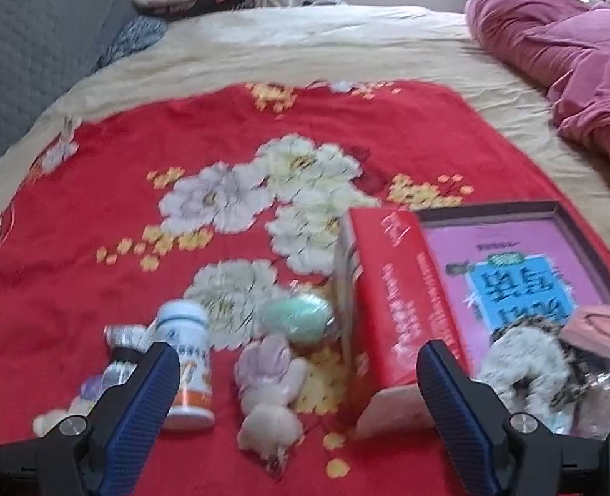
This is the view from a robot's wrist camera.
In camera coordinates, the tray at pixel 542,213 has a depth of forty-three centimetres.
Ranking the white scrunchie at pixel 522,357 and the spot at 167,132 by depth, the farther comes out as the spot at 167,132.
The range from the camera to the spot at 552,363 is twenty-four centimetres.
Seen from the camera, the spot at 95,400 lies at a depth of twenty-seven centimetres.
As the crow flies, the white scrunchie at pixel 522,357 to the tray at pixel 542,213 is twenty-seven centimetres.
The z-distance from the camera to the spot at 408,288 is twenty-eight centimetres.
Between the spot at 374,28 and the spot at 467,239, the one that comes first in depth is the spot at 467,239.
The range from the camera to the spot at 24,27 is seventy-seven centimetres.
